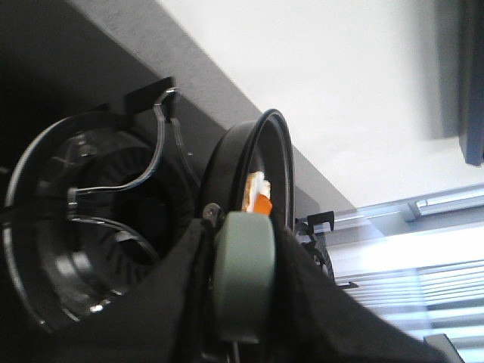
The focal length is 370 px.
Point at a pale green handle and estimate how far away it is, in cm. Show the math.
Location: (240, 280)
Edges: (238, 343), (248, 212)
Apparent size = sqrt((248 - 238)^2 + (343 - 212)^2) = 131 px
True size ≈ 3.5 cm
Depth = focal length * true size / apparent size = 370 * 3.5 / 131 = 9.9 cm
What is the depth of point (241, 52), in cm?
51.0
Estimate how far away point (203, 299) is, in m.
0.099
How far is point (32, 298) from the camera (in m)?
0.214
